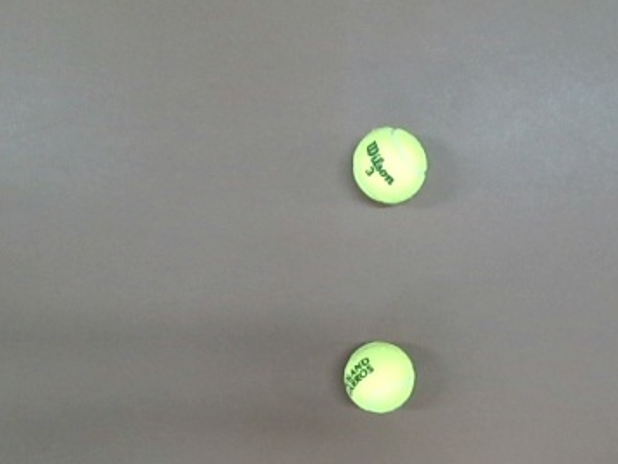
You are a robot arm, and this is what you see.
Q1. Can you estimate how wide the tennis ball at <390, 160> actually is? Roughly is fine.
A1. 0.06 m

